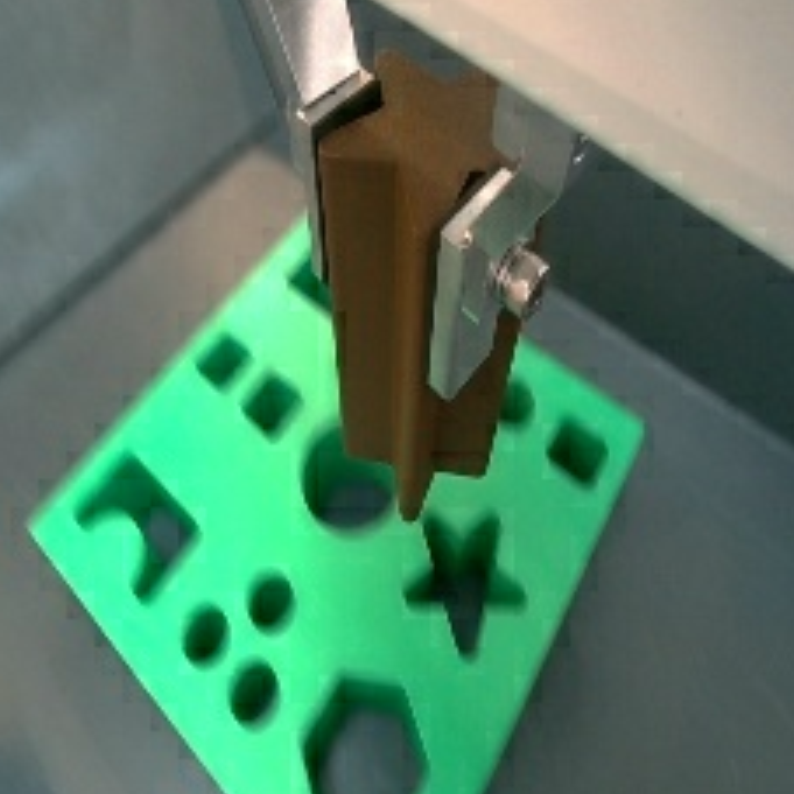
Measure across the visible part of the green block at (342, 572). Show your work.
Actual span: about 23.6 cm
Endpoints: (102, 444), (534, 674)
Apparent span = sqrt((534 - 102)^2 + (674 - 444)^2) = 489 px
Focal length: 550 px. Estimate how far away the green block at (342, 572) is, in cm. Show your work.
Depth = focal length * actual span / apparent span = 550 * 23.6 / 489 = 26.5 cm
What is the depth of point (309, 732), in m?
0.235
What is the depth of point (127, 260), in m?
0.428
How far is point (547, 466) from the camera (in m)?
0.279
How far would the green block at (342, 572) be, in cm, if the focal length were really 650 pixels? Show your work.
Depth = focal length * actual span / apparent span = 650 * 23.6 / 489 = 31.4 cm
